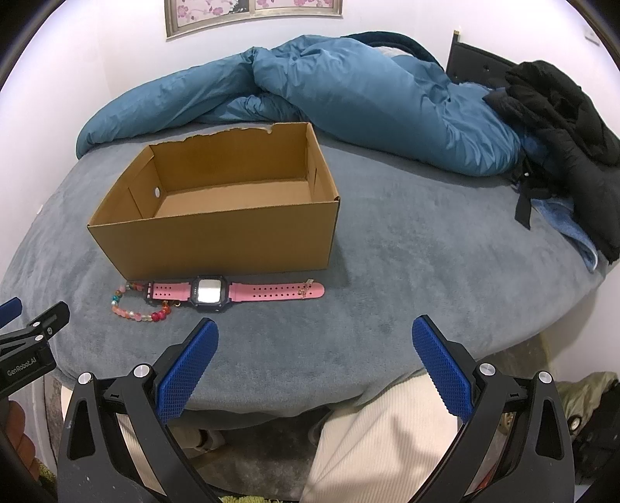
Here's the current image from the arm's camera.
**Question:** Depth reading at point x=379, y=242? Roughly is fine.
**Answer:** 0.34m.

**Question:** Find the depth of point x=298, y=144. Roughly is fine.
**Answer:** 0.37m.

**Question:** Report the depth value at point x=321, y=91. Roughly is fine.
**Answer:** 0.43m.

